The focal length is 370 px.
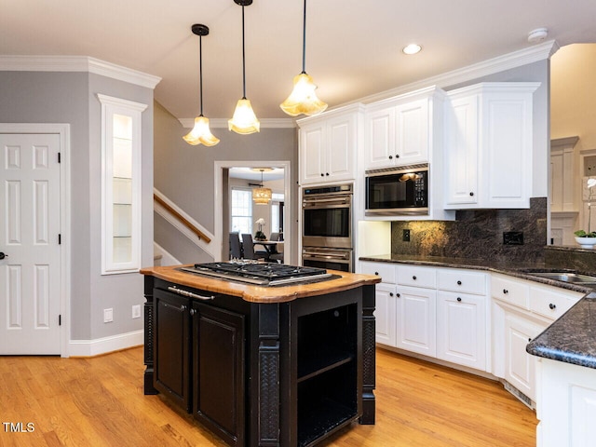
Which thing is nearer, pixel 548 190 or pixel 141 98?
pixel 548 190

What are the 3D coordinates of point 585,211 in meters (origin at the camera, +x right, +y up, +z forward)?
(4.71, 0.19, 6.00)

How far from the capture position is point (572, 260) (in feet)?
8.61

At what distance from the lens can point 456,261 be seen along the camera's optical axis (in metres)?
3.16

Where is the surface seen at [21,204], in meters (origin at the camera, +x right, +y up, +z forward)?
(-2.46, 0.17, 3.26)

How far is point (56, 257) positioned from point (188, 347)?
199 cm

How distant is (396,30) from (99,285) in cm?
331

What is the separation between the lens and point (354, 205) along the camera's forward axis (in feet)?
11.8

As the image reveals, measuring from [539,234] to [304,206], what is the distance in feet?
7.11

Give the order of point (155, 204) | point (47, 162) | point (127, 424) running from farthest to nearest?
1. point (155, 204)
2. point (47, 162)
3. point (127, 424)

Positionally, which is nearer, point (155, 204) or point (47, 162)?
point (47, 162)

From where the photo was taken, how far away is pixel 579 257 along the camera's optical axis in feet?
8.42

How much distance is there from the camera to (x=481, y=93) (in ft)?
9.83

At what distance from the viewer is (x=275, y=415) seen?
170 cm

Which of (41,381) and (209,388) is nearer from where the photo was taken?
(209,388)

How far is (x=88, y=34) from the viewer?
9.26 feet

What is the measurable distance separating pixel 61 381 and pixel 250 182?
8703mm

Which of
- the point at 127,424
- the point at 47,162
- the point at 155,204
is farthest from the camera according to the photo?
the point at 155,204

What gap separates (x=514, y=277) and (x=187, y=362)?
85.7 inches

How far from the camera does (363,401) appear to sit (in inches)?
86.3

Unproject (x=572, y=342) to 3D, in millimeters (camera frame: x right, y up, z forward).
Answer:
(728, -315, 972)

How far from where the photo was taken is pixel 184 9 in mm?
2465

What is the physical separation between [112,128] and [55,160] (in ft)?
1.84
